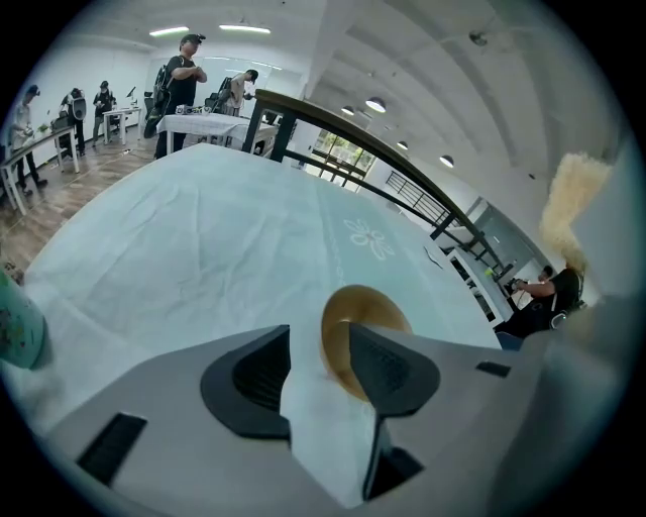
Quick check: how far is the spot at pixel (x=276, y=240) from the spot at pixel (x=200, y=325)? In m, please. 0.155m
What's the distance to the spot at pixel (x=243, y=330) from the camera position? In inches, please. 5.1in
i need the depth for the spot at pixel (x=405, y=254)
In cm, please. 40.4cm
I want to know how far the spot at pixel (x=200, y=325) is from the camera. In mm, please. 114mm
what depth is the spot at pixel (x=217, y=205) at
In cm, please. 23.2cm
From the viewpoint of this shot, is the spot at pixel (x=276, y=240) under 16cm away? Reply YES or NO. NO
